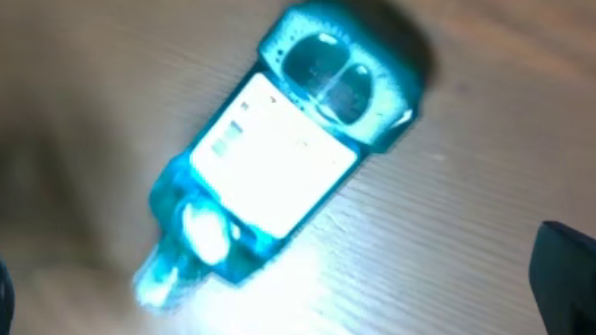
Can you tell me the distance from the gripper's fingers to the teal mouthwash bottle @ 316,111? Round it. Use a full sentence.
Distance from the claw tips to the teal mouthwash bottle @ 316,111 is estimated at 13 cm.
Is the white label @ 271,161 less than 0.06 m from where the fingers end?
no
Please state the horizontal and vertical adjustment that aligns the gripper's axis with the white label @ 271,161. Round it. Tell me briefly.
Move 1 cm to the right and 5 cm down.
